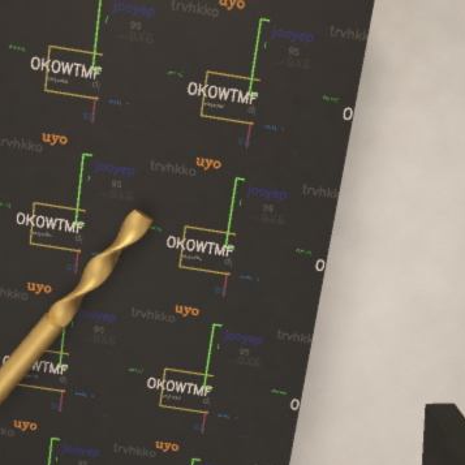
Robot hand: nearer to the book or to the spot at (448, 50)? Answer: book
In the eye-in-hand camera, how far vertically is the spot at (452, 241) from the gripper's approach line in centimetres? Just the number. Positive means down. Answer: -1.0
gripper has to go right for the spot at (452, 241)? Reply YES or NO. Answer: YES
